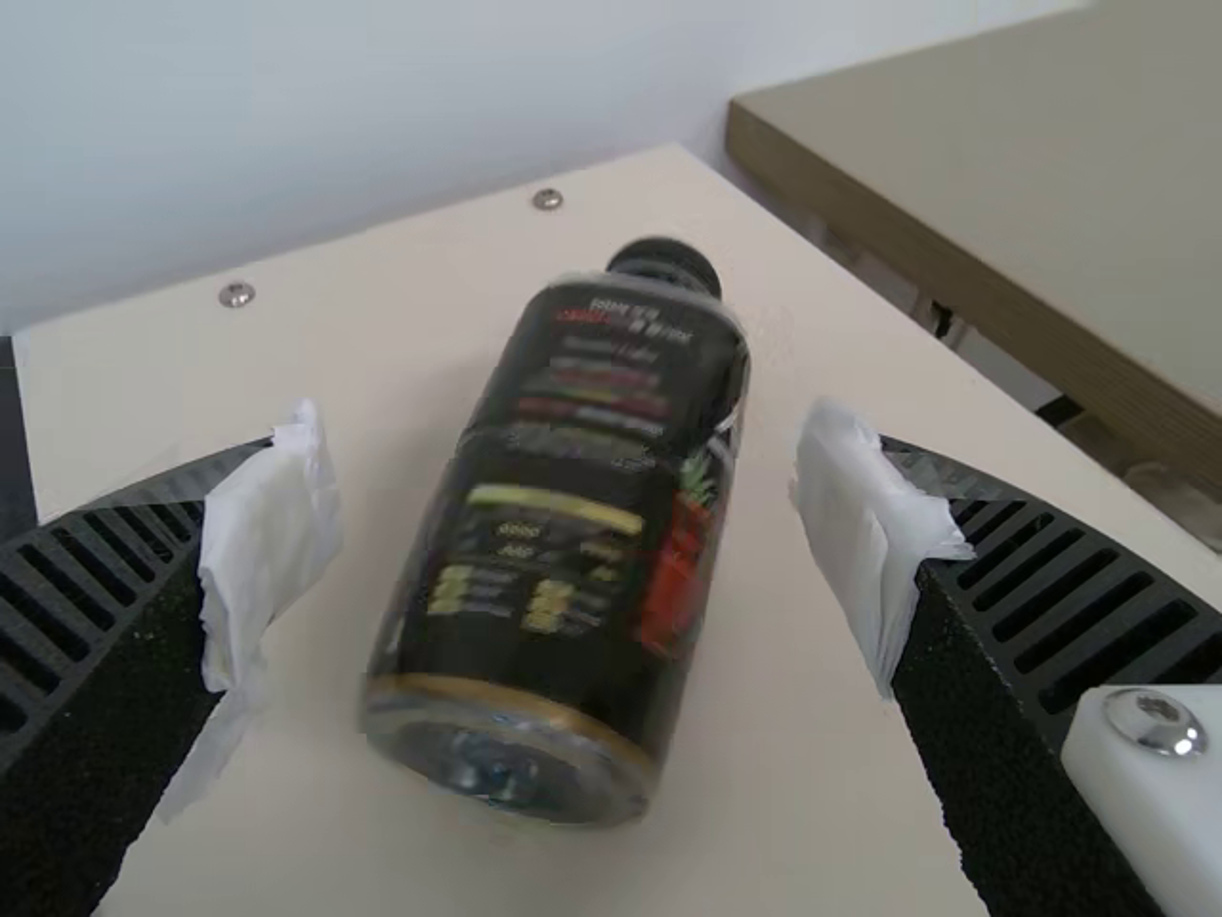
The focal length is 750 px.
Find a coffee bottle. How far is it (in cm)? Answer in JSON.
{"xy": [556, 518], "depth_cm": 14.2}
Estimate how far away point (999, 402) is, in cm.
26.0
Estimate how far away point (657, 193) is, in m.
0.342
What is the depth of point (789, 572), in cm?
21.6
